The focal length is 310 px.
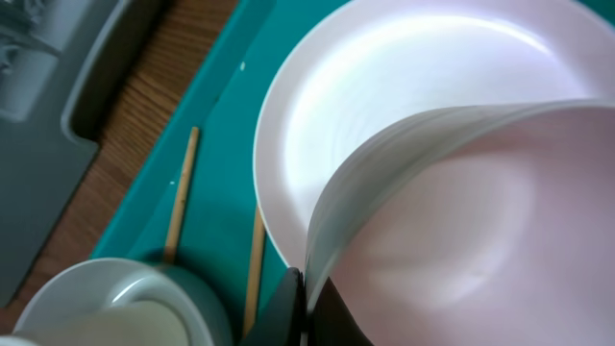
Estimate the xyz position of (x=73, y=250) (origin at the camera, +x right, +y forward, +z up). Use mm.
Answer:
(-179, 238, -61)

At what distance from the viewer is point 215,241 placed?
20.3cm

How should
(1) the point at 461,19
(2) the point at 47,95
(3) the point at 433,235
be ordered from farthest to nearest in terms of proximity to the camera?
(2) the point at 47,95
(1) the point at 461,19
(3) the point at 433,235

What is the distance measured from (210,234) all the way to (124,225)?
0.214 ft

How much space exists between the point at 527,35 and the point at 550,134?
3.27 inches

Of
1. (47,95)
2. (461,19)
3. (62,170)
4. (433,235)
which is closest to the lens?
(433,235)

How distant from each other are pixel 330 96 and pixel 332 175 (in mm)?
47

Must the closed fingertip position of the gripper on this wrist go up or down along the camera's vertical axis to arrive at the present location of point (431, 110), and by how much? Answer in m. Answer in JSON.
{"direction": "up", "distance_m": 0.068}

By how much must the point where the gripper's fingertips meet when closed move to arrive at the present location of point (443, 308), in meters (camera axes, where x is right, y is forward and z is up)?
(0.060, 0.039, -0.025)

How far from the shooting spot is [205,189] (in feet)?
0.69

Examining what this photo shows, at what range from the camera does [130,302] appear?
192mm

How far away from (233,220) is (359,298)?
0.343 feet

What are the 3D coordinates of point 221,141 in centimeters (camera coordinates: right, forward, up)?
(-5.6, 21.1, 2.0)

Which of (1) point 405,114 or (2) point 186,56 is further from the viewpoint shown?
(2) point 186,56

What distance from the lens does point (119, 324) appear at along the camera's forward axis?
0.16 meters

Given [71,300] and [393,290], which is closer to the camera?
[393,290]

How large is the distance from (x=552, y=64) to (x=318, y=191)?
0.13 meters

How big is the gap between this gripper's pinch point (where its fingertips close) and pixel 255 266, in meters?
0.10

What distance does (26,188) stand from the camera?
0.21m

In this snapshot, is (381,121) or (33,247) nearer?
(381,121)

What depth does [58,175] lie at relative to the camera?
22.8 cm

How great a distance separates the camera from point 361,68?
182mm

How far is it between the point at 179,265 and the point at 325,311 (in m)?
0.17

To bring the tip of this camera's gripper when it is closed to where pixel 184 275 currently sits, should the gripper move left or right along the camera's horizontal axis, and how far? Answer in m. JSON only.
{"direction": "left", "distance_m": 0.075}

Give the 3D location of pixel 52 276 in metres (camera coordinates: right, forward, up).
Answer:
(-0.197, 0.241, -0.082)

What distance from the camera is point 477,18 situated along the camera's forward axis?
16.3 centimetres

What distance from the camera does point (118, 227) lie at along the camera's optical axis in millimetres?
215
